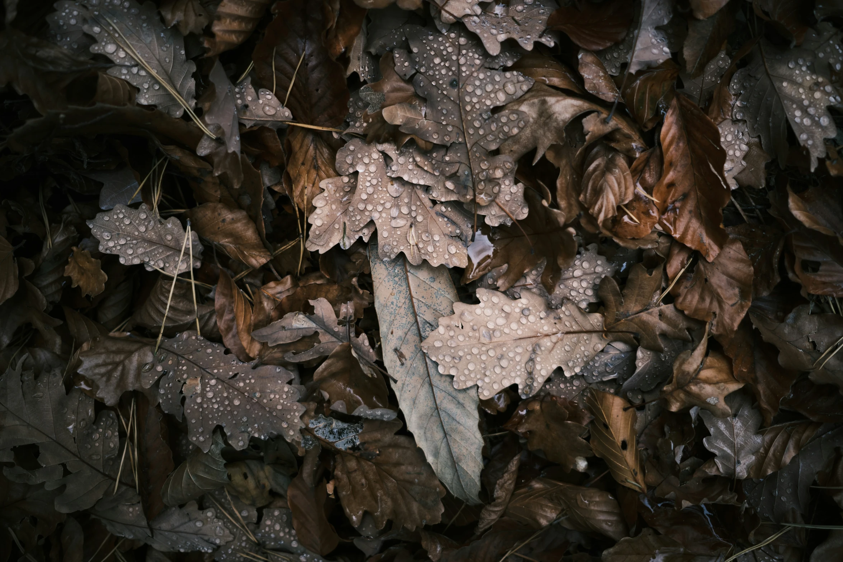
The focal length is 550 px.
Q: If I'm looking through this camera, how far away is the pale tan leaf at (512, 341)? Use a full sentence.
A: The distance between the lens and the pale tan leaf at (512, 341) is 282 millimeters.
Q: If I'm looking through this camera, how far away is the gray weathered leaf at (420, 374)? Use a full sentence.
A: The distance between the lens and the gray weathered leaf at (420, 374) is 281 millimeters.
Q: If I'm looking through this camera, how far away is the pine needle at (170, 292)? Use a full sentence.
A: The distance between the lens and the pine needle at (170, 292) is 291 millimeters.
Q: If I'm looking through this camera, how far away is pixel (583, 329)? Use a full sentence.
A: The distance between the lens and pixel (583, 329) is 289 millimeters.
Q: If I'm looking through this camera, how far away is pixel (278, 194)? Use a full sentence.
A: The distance between the lens and pixel (278, 194) is 300 millimeters.
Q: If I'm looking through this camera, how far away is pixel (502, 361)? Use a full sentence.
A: The distance between the lens and pixel (502, 361) is 282 millimeters.
